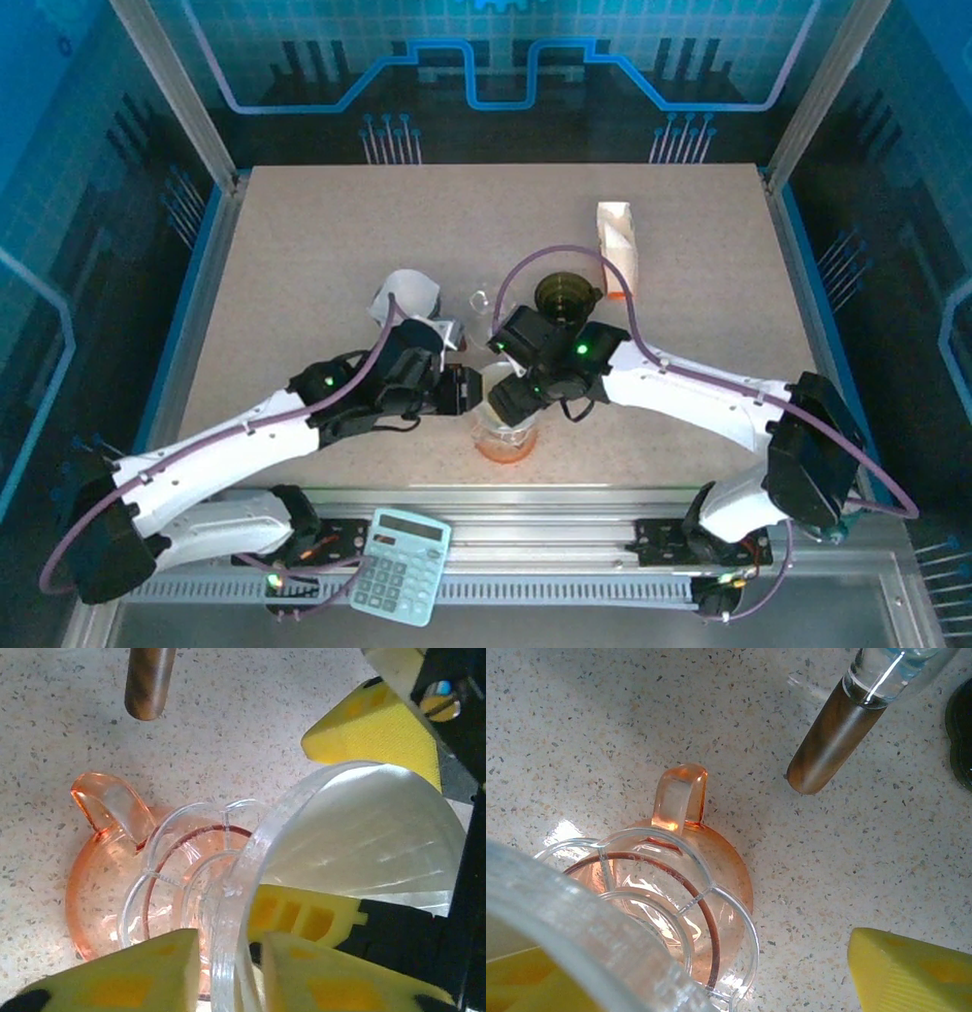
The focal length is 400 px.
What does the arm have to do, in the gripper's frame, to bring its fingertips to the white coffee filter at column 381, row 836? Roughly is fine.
Move 5 centimeters to the right, 0 centimeters up and 5 centimeters forward.
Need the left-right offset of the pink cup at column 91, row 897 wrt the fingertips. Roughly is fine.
I'd say 8 centimeters to the left.
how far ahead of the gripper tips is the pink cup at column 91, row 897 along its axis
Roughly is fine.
Around 11 centimeters forward.
